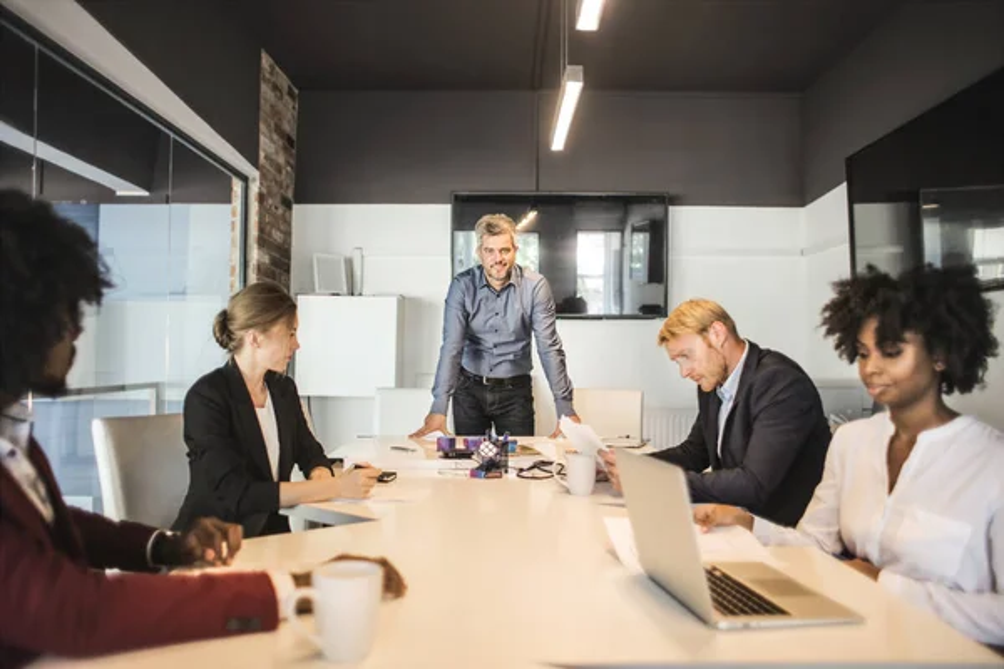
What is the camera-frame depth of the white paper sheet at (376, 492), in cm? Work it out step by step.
Edge pixels: (331, 500), (426, 499)
Real size across the line of sight ≈ 24.2 cm
Apparent size = √((426 - 331)² + (500 - 499)²) = 95 px
Focal length ≈ 700 px
Distance = focal length · real size / apparent size = 700 · 24.2 / 95 = 178.3 cm
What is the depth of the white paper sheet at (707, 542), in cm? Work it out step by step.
Edge pixels: (609, 543), (767, 557)
Real size across the line of sight ≈ 29.8 cm
Apparent size = √((767 - 609)² + (557 - 543)²) = 159 px
Distance = focal length · real size / apparent size = 700 · 29.8 / 159 = 131.2 cm
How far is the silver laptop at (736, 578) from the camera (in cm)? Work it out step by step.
Edge pixels: (620, 453), (832, 625)
Real size across the line of sight ≈ 39.9 cm
Apparent size = √((832 - 620)² + (625 - 453)²) = 273 px
Distance = focal length · real size / apparent size = 700 · 39.9 / 273 = 102.3 cm
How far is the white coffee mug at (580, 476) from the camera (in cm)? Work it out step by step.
Edge pixels: (576, 452), (576, 495)
Real size across the line of sight ≈ 11.5 cm
Apparent size = 495 - 452 = 43 px
Distance = focal length · real size / apparent size = 700 · 11.5 / 43 = 187.2 cm
